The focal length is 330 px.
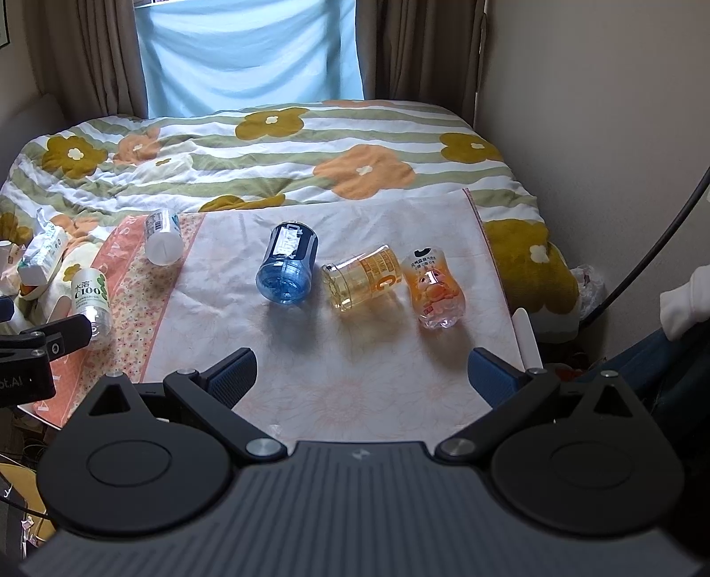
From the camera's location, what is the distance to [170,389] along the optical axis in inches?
2.95

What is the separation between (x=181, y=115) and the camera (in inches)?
56.86

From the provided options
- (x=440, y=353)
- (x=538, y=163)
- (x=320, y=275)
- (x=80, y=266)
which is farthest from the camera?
(x=538, y=163)

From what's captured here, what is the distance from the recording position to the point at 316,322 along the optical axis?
0.39 metres

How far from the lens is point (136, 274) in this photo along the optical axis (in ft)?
1.42

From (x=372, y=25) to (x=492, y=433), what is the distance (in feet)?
5.10

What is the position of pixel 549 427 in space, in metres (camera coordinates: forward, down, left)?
(0.058, 0.033, -0.041)

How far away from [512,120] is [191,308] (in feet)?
4.06

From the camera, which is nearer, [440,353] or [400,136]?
[440,353]

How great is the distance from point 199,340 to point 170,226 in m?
0.18

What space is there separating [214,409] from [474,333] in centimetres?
35.6

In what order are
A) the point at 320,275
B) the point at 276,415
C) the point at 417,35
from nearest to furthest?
the point at 276,415, the point at 320,275, the point at 417,35

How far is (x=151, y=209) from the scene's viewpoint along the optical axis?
838 millimetres

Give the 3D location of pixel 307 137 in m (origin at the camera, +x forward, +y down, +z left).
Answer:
(1.044, -0.471, 0.173)

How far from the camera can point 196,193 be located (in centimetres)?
87.7

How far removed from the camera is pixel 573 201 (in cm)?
82.5

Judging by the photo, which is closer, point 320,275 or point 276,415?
point 276,415

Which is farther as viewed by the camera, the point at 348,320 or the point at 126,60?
the point at 126,60

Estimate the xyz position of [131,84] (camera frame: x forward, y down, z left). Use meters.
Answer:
(1.171, -0.981, 1.162)

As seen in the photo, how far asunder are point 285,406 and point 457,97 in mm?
1525

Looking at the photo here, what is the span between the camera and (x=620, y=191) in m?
0.62

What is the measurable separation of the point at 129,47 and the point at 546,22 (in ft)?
5.82

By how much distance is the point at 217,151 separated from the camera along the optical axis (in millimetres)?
1008
